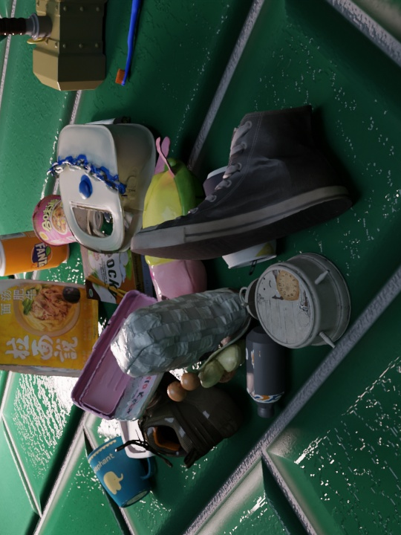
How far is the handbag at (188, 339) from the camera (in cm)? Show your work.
Edges: (111, 350), (249, 313)
Physical size: about 18.1 cm
Size in the image = sqrt((249 - 111)^2 + (350 - 313)^2) = 143 px
Focal length: about 680 px
Depth = focal length * physical size / size in the image = 680 * 18.1 / 143 = 86.1 cm
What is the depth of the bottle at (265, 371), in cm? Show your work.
Edges: (261, 327), (261, 417)
Physical size: about 10.9 cm
Size in the image = 417 - 327 = 90 px
Depth = focal length * physical size / size in the image = 680 * 10.9 / 90 = 82.4 cm
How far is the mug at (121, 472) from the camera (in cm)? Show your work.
Edges: (101, 443), (143, 497)
Physical size: about 11.9 cm
Size in the image = sqrt((143 - 101)^2 + (497 - 443)^2) = 68 px
Depth = focal length * physical size / size in the image = 680 * 11.9 / 68 = 119.0 cm
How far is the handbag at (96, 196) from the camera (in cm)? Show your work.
Edges: (101, 122), (101, 253)
Physical size: about 19.9 cm
Size in the image = 253 - 122 = 131 px
Depth = focal length * physical size / size in the image = 680 * 19.9 / 131 = 103.3 cm
